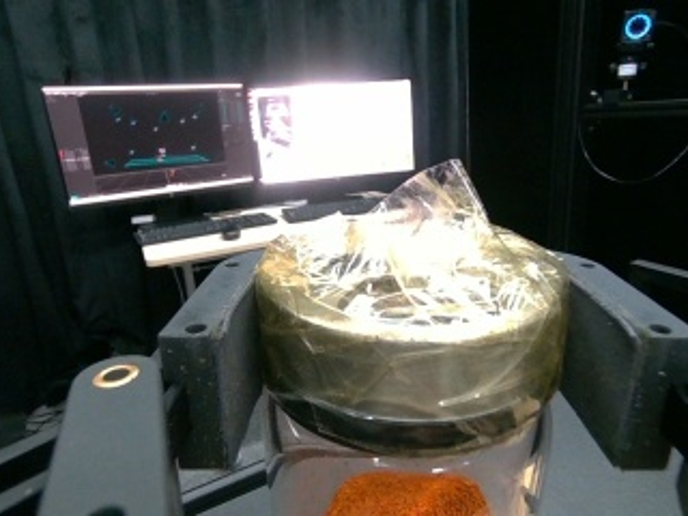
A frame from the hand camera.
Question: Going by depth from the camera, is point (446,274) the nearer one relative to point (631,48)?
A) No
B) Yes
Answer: B

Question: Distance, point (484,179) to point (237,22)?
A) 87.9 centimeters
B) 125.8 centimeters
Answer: B

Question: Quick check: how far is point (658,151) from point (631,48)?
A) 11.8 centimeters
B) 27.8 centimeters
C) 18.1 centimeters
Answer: B

